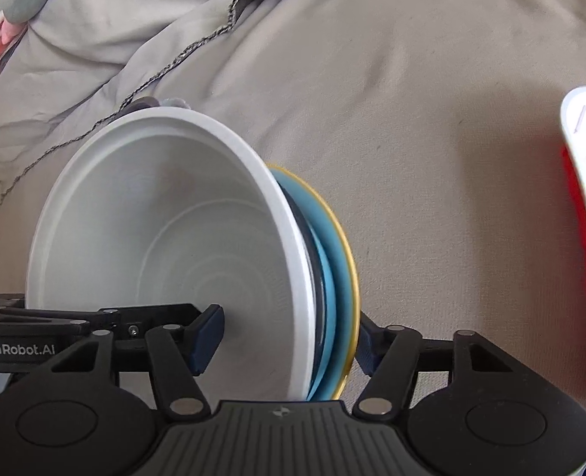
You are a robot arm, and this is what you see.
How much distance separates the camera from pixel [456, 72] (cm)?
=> Somewhere near 18.5 cm.
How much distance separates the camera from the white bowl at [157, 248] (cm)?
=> Somewhere near 14.7 cm.
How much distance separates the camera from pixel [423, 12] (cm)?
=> Somewhere near 21.9 cm.
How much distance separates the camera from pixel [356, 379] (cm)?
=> Somewhere near 16.2 cm.
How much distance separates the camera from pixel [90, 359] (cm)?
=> Somewhere near 6.9 cm.
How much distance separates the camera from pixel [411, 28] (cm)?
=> Somewhere near 21.8 cm.
